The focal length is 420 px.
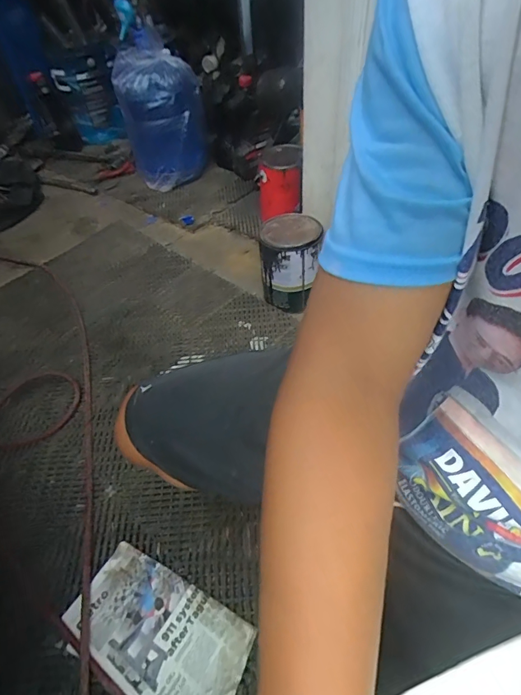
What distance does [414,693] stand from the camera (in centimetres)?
27.5

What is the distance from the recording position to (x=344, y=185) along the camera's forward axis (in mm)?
263

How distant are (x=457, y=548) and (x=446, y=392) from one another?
0.141 meters

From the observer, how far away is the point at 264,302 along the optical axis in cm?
115.6

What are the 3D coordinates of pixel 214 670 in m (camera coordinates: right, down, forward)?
(-0.068, 0.484, 0.629)

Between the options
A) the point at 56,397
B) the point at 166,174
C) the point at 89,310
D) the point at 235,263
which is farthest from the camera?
the point at 166,174

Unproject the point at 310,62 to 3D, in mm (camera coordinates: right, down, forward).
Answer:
(96, -547, 806)

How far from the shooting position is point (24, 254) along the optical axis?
54.01 inches

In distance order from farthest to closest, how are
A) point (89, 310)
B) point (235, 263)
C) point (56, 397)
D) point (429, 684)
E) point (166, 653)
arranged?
point (235, 263) > point (89, 310) > point (56, 397) > point (166, 653) > point (429, 684)

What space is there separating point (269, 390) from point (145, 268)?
0.898m

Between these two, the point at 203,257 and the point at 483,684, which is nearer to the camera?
the point at 483,684

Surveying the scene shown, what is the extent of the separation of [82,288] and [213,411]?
0.903m

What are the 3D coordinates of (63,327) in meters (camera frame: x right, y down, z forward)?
(-0.526, -0.054, 1.117)

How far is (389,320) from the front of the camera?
0.817 feet

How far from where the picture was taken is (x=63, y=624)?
2.229 feet

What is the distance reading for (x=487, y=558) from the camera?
0.344 metres

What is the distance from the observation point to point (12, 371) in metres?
1.025

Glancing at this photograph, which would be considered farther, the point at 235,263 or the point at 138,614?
the point at 235,263

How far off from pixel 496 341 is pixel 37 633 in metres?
0.797

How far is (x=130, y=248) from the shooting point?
1371mm

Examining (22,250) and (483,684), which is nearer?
(483,684)

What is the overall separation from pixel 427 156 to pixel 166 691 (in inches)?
29.90

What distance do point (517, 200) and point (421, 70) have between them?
78 mm
